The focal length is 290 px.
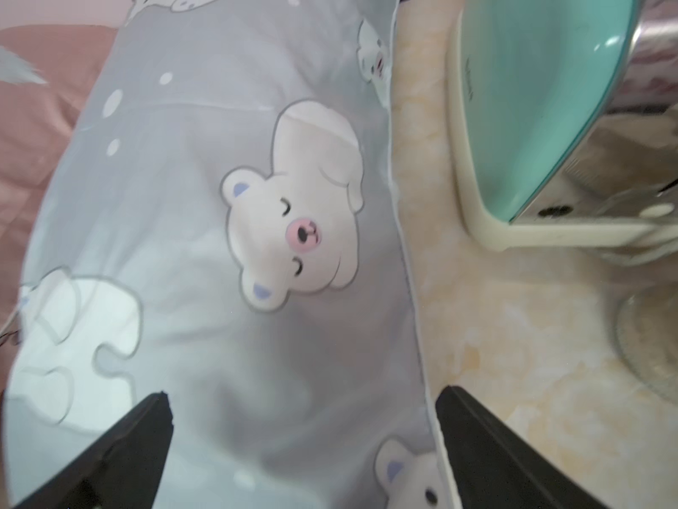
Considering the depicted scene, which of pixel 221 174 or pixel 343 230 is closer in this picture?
pixel 221 174

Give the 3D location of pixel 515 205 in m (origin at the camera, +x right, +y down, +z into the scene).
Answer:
(0.126, -0.033, 0.221)

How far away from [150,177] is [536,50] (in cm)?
23.6

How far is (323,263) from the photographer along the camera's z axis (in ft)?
0.540

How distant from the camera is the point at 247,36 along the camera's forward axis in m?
0.179

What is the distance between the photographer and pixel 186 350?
0.426 feet

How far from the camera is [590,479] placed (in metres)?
0.225

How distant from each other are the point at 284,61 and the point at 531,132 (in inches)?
6.25

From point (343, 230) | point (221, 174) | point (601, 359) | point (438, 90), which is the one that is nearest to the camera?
point (221, 174)

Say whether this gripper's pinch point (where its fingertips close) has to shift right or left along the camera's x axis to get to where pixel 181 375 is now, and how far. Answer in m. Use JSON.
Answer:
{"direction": "left", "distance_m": 0.065}

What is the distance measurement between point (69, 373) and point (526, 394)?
31.1cm

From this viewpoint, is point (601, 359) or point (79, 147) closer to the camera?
point (79, 147)

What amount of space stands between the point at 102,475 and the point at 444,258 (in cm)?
28.2

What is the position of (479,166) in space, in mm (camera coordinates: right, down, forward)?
(120, -72, 261)

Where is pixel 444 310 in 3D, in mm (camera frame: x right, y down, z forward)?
(95, 48, 276)

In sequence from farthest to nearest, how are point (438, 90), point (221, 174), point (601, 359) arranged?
point (438, 90) > point (601, 359) > point (221, 174)

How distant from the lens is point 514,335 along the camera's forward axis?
26.1cm

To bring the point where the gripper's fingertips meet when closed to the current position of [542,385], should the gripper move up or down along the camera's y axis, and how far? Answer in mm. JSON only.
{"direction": "down", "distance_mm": 47}

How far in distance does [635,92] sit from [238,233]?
0.645 feet

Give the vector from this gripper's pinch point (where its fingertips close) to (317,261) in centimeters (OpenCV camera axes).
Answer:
(-0.3, -4.5, 6.7)

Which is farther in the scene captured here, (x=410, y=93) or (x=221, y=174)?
(x=410, y=93)

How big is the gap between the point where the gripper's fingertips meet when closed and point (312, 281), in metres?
0.073

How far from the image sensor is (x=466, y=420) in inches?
3.48

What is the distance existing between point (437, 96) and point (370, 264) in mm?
270

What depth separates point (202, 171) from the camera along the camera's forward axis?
14.6 centimetres

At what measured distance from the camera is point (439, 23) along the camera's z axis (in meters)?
0.393

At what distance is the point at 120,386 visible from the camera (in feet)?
0.420
